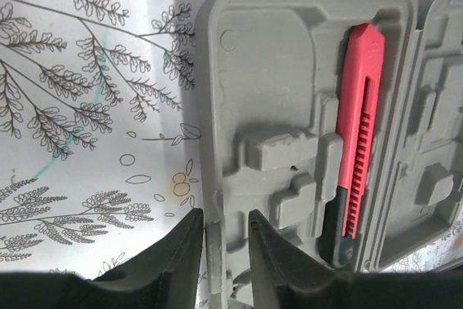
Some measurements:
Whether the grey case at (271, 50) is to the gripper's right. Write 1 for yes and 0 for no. 1
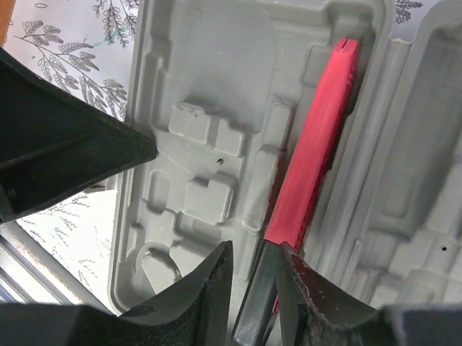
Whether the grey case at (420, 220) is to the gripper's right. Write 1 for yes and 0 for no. 1
